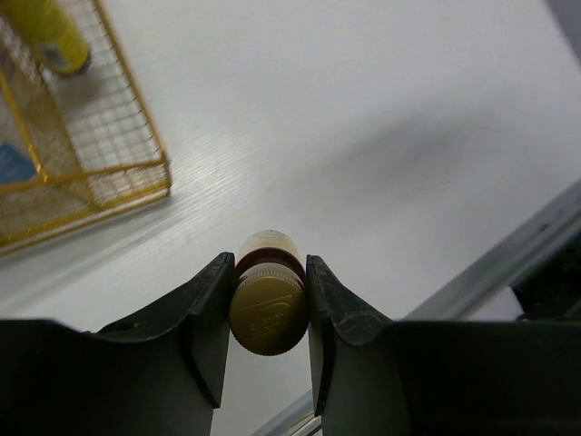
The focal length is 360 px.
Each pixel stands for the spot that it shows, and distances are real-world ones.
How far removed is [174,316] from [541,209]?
0.57m

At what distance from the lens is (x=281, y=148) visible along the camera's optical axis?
40.6 centimetres

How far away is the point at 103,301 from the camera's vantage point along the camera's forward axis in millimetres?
338

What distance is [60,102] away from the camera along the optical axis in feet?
1.14

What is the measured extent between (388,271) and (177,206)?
251 millimetres

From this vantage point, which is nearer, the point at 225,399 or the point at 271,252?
the point at 271,252

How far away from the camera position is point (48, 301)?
0.33m

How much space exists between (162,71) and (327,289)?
36.1 cm

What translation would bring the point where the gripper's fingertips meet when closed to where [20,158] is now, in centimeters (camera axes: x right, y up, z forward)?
(-17.3, 5.9, 8.9)

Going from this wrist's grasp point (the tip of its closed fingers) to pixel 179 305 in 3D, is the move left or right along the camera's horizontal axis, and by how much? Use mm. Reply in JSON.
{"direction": "left", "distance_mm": 21}

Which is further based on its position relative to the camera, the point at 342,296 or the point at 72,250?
the point at 72,250

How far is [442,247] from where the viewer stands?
446 millimetres

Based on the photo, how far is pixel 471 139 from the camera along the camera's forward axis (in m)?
0.48

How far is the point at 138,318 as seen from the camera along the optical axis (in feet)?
0.27

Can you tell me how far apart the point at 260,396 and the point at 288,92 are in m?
0.34

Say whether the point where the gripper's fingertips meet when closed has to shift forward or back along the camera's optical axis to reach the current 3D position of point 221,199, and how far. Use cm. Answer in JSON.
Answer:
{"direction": "forward", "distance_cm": 23.1}

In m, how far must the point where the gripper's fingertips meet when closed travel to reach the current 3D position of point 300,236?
0.25

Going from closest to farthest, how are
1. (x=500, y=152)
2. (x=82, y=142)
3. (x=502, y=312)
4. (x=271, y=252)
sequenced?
(x=271, y=252) → (x=82, y=142) → (x=502, y=312) → (x=500, y=152)

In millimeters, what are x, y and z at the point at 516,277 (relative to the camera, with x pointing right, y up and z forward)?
(310, -74, 469)

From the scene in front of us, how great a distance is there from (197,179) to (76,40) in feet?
0.52

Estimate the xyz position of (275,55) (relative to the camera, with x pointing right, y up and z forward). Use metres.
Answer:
(-0.010, 0.195, 0.419)

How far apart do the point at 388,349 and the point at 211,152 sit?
365 millimetres

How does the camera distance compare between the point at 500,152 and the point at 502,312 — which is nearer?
the point at 502,312

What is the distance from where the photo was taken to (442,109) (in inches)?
18.66

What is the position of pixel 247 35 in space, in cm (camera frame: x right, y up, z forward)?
(-4.2, 21.6, 41.2)

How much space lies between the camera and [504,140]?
496 mm

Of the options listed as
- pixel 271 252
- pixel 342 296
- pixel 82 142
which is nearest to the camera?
pixel 342 296
